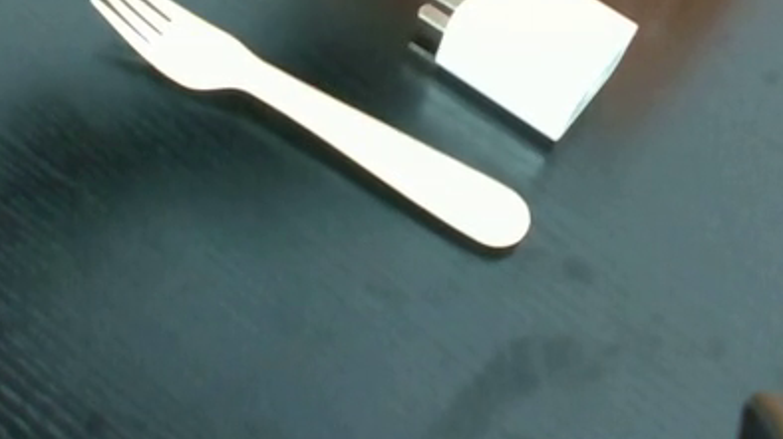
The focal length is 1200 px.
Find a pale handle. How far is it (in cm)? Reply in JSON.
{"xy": [489, 211], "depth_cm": 39.5}
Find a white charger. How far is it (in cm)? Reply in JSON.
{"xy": [529, 40], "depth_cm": 40.8}
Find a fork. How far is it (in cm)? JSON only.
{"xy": [197, 56], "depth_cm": 40.8}
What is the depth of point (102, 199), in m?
0.375
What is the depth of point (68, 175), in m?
0.377
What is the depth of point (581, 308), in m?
0.384
